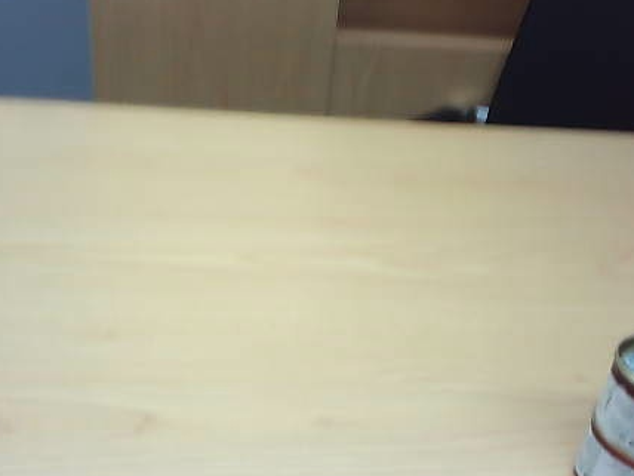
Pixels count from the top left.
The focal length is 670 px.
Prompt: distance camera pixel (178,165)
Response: Maybe 27.9 in.

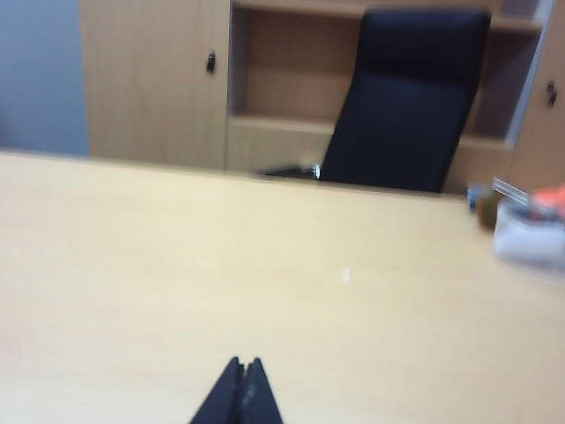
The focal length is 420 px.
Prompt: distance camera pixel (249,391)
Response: Maybe 3.4 in.

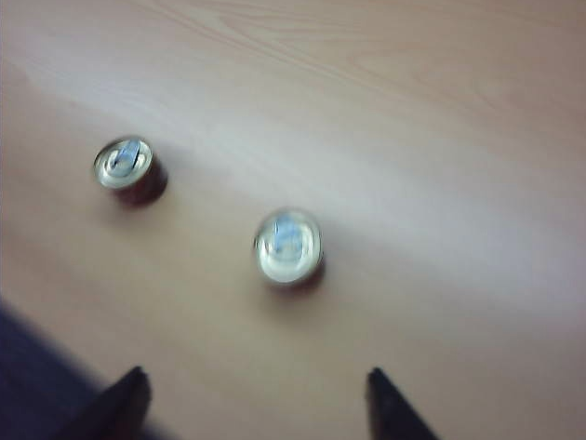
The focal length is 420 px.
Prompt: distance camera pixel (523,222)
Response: Maybe 13.6 in.

